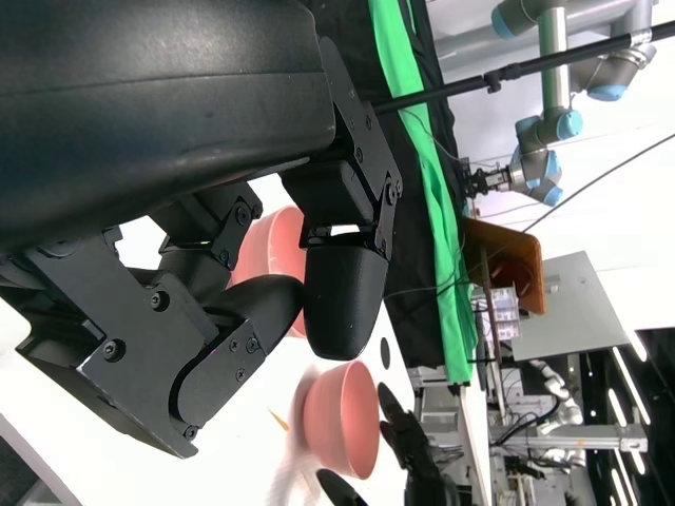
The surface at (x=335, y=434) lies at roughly 0.39 m from the camera.
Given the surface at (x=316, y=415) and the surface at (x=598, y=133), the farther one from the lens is the surface at (x=598, y=133).
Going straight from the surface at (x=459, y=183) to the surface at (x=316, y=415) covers 1.16 m.
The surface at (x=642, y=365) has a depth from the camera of 3.39 m.
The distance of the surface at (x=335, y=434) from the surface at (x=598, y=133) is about 2.11 m.
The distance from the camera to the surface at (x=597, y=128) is 1.94 m.
